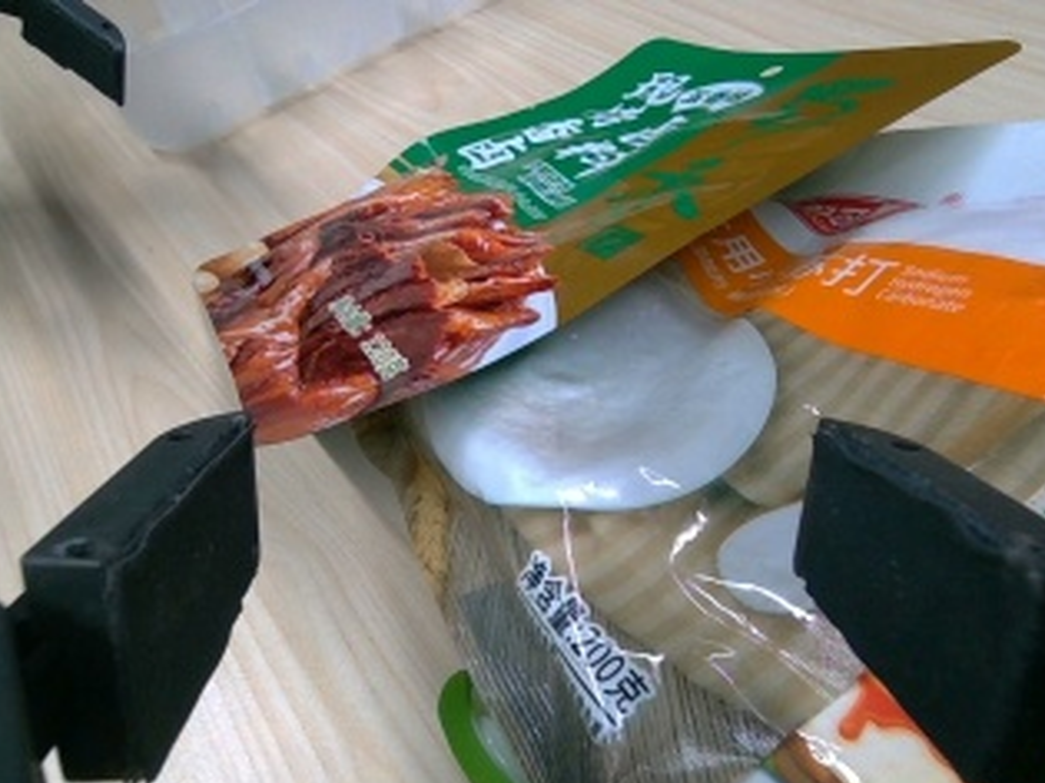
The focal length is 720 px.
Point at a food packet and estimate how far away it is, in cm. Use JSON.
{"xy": [539, 204], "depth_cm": 22.8}
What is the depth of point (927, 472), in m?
0.077
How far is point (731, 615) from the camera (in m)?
0.122
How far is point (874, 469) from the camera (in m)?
0.080
